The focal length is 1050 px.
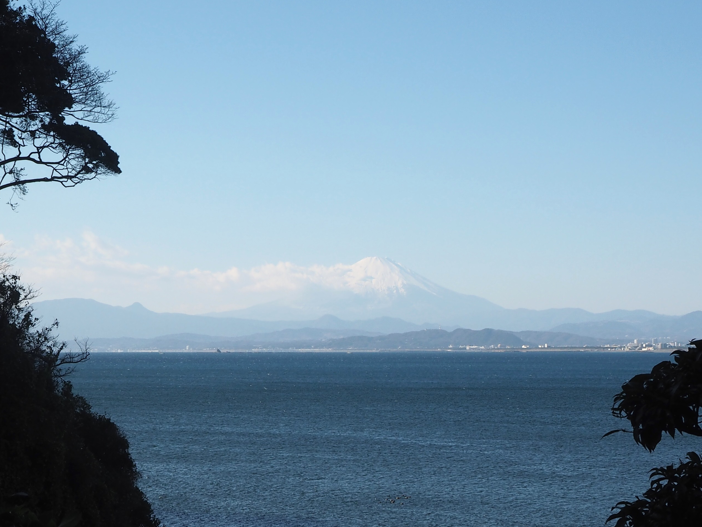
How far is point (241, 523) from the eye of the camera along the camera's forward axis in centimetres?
5098

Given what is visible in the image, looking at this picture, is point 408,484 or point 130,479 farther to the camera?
point 408,484

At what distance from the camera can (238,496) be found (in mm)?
59630

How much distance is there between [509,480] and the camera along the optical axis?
6610cm

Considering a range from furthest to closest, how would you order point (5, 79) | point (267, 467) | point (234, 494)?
1. point (267, 467)
2. point (234, 494)
3. point (5, 79)

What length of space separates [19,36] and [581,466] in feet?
177

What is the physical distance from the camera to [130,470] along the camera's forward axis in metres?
35.3

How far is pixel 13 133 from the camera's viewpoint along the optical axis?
32344 millimetres

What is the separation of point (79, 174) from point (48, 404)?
7405 mm

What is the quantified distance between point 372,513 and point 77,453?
87.5 feet

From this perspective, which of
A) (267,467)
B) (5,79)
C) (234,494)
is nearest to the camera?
(5,79)

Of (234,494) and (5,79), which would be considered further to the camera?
(234,494)

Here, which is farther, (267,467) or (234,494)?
(267,467)

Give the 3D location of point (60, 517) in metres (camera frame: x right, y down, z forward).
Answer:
(-7.11, 6.21, 25.70)

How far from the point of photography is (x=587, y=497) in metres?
59.4

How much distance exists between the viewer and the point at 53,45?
33177 millimetres

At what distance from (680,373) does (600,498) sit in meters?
54.4

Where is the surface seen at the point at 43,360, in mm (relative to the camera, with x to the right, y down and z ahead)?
(-9721, 3077, 33597)

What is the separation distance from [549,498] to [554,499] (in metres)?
0.49

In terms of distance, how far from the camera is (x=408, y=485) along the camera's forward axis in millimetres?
64094

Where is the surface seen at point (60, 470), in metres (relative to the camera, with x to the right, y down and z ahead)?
(-7.68, 5.48, 27.86)

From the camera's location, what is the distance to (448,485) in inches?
2537

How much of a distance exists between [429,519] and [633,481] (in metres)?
19.3
